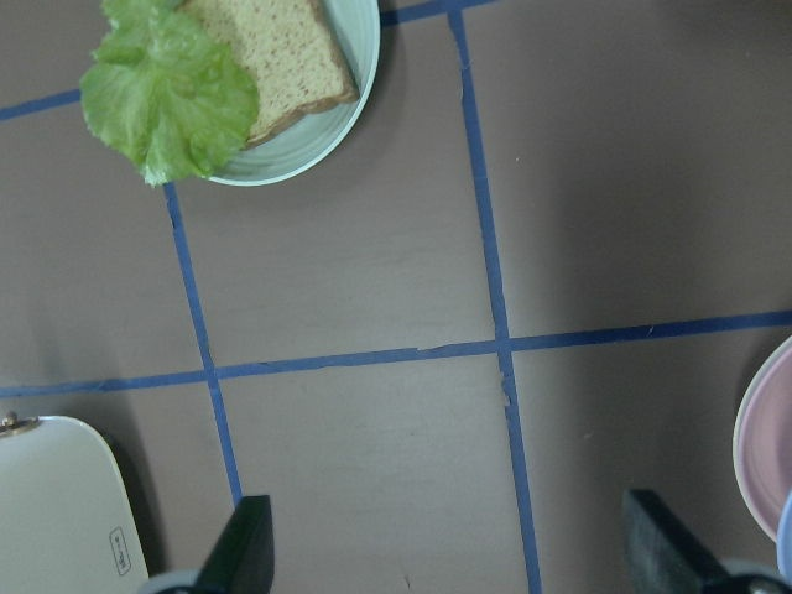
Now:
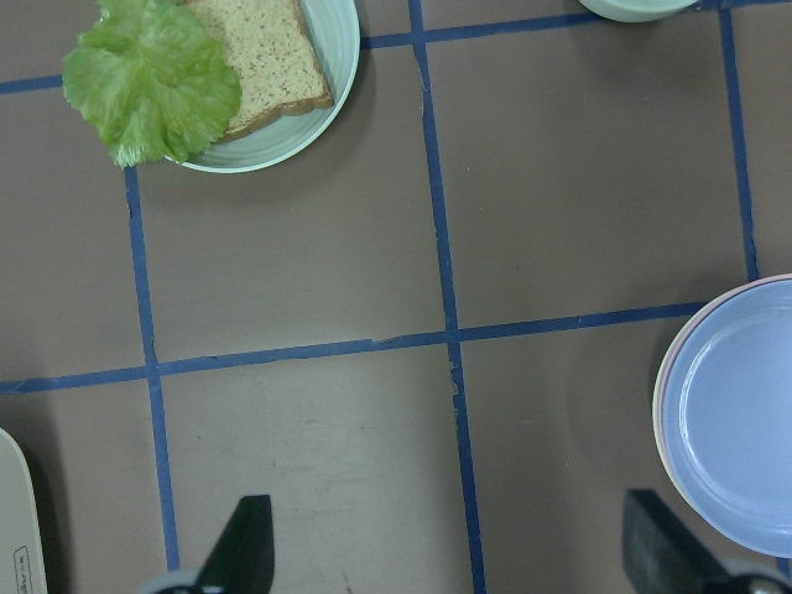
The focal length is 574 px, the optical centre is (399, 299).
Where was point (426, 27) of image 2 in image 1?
out of view
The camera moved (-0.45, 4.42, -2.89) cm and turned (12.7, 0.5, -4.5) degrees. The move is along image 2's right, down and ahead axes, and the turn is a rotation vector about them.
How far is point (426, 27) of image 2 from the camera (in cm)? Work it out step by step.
Same point in image 1: out of view, so can't triangulate
Estimated depth: about 46.3 cm
